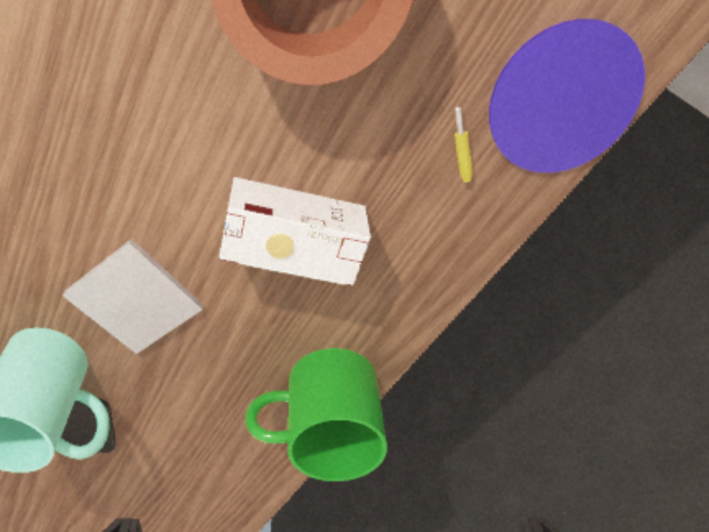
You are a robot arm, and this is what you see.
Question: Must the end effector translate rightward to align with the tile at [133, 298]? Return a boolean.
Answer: False

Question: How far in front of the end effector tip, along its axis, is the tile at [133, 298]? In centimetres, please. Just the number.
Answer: 32.9

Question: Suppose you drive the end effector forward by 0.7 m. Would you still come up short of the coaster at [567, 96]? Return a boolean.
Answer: False

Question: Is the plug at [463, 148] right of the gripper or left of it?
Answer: right

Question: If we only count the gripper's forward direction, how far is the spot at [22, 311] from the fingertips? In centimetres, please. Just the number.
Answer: 33.7

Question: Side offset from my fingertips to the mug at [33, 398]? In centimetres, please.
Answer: 20.7 left

